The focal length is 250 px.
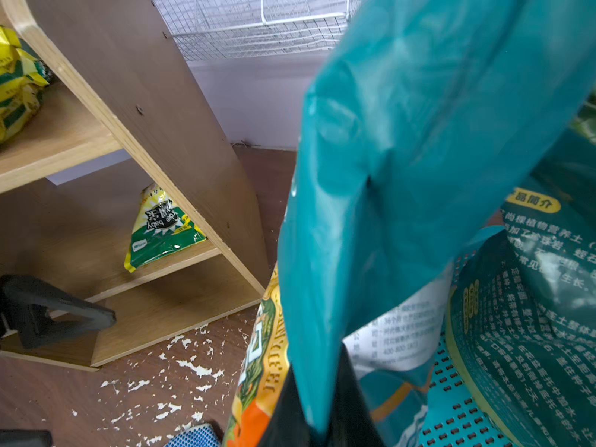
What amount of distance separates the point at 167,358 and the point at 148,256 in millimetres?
219

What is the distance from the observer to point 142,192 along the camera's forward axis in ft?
1.236

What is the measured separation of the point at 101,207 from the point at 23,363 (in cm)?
33.7

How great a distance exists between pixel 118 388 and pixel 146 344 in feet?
0.230

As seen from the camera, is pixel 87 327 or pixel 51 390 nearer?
pixel 87 327

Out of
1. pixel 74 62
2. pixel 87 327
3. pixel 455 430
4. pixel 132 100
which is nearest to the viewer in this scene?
pixel 74 62

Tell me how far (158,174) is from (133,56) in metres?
0.110

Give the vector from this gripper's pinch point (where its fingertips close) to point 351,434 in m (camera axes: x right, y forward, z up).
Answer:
(0.000, -0.039, 0.006)

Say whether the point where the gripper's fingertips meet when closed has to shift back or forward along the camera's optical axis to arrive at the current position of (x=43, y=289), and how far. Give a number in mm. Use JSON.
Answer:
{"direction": "forward", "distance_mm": 136}

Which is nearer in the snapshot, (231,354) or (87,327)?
(87,327)

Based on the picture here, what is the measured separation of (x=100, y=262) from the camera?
339 millimetres

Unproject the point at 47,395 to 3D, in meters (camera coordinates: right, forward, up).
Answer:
(-0.411, 0.448, -0.264)

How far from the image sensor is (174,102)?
29.6 cm

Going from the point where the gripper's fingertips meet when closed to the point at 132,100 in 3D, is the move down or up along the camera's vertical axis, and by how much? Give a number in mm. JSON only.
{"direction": "up", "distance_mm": 142}

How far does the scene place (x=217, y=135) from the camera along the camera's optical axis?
433mm

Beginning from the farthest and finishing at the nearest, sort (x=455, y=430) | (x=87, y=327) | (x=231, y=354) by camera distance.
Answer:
1. (x=231, y=354)
2. (x=455, y=430)
3. (x=87, y=327)

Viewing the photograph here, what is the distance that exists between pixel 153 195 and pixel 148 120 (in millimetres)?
131

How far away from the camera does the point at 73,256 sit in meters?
0.357

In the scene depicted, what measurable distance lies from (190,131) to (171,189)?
0.115 metres

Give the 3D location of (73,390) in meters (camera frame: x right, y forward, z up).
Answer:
(-0.364, 0.441, -0.254)

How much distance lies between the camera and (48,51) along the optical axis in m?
0.150

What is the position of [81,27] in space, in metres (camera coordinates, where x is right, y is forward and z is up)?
(-0.146, 0.178, 0.125)

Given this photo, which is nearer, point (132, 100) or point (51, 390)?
point (132, 100)

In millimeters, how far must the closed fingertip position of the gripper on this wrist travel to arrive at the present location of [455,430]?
311

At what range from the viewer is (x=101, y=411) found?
1.345ft

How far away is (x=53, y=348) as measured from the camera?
15.48 inches

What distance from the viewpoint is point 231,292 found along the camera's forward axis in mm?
445
